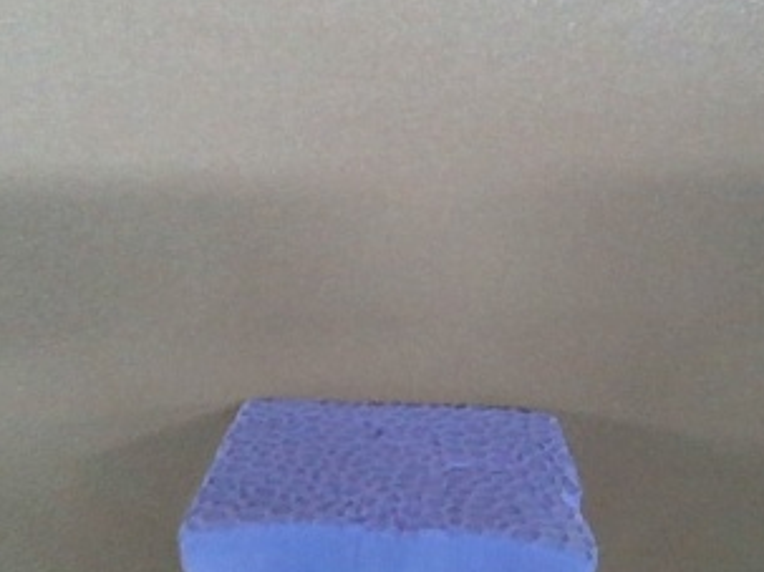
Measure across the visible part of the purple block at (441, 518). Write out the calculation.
Physical size ≈ 5.4 cm
Edge pixels: (188, 515), (584, 521)
Apparent size = √((584 − 188)² + (521 − 515)²) = 396 px
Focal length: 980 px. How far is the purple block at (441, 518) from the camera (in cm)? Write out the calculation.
Distance = focal length × physical size ÷ apparent size = 980 × 5.4 ÷ 396 = 13.4 cm
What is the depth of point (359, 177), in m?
0.178
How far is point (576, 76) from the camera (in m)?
0.177
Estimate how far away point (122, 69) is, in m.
0.171
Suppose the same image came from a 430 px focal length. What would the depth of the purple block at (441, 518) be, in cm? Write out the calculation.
Distance = focal length × physical size ÷ apparent size = 430 × 5.4 ÷ 396 = 5.9 cm
